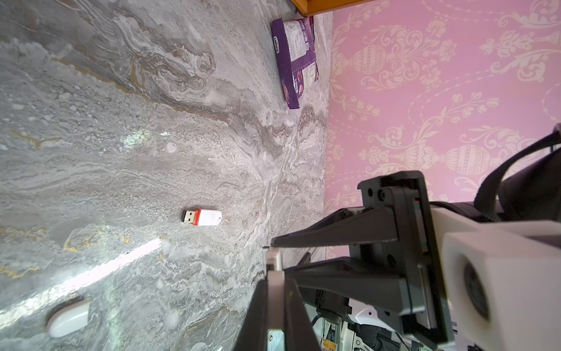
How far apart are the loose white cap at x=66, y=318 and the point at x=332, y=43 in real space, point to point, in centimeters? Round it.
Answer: 83
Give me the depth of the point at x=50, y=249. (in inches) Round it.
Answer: 5
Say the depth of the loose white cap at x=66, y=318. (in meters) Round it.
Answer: 0.14
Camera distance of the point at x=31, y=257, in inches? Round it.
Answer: 5
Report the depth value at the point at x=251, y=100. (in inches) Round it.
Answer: 12
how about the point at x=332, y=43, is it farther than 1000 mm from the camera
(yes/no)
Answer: No.
